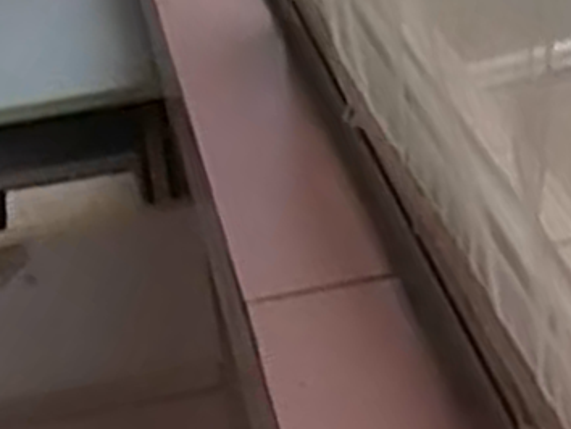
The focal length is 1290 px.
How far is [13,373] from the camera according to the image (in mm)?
1461

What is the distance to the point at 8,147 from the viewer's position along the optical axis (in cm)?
145.7

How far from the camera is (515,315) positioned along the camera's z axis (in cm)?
65.4

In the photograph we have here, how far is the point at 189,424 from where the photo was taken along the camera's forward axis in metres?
1.68

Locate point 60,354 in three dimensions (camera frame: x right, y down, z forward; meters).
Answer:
(-0.257, 0.158, 1.485)

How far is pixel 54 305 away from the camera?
1416 mm

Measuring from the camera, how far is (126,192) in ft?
4.55

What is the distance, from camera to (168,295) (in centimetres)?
152.1

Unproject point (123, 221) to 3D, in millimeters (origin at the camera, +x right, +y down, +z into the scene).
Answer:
(-177, 7, 1405)

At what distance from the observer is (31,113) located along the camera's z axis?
1.42m

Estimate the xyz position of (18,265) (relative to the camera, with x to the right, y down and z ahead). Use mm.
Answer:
(-255, 48, 1233)

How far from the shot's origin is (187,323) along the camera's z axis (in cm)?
156.5
